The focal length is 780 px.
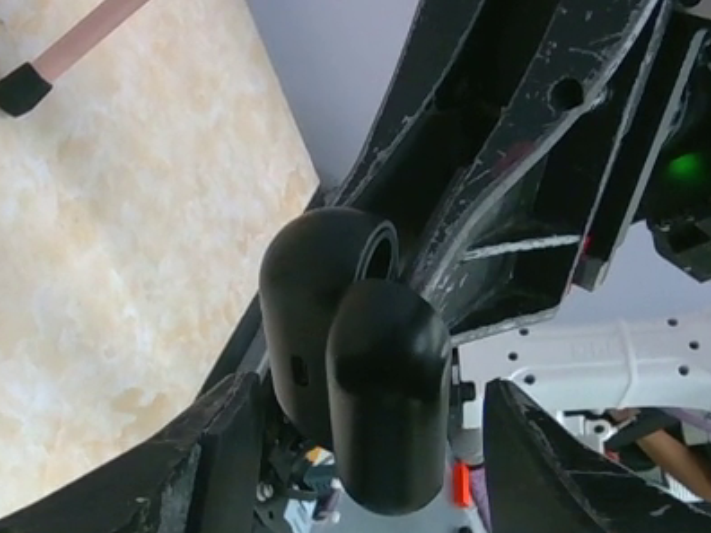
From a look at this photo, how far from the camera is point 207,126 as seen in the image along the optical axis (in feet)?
1.963

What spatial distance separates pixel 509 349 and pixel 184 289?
224 mm

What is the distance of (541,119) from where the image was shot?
185 millimetres

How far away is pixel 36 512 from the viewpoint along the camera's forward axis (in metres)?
0.084

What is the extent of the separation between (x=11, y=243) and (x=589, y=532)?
14.64 inches

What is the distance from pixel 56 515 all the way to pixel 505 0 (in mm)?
173

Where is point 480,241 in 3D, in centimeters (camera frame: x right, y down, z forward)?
(3.1, -0.6, 19.2)

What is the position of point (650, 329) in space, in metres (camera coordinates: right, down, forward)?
(0.200, 0.043, 0.520)

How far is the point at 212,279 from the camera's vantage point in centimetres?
56.2

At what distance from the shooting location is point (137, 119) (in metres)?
0.512

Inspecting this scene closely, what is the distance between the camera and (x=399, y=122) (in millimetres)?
197

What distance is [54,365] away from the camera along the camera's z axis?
1.314 ft

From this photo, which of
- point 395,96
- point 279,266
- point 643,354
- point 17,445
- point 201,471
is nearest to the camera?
point 201,471

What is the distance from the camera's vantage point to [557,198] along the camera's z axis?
21.4 centimetres

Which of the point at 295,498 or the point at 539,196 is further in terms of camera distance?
the point at 295,498

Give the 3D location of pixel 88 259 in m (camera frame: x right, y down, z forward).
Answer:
(-0.151, -0.004, 0.441)

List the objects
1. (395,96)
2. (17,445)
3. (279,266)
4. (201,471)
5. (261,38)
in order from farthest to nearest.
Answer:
(261,38)
(17,445)
(395,96)
(279,266)
(201,471)

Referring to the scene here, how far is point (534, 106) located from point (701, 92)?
0.126 m

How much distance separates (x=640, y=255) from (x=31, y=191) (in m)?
0.608

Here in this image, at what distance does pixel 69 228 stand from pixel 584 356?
33.3 cm

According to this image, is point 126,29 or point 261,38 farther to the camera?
point 261,38

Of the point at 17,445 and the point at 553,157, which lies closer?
the point at 553,157

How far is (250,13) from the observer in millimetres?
764
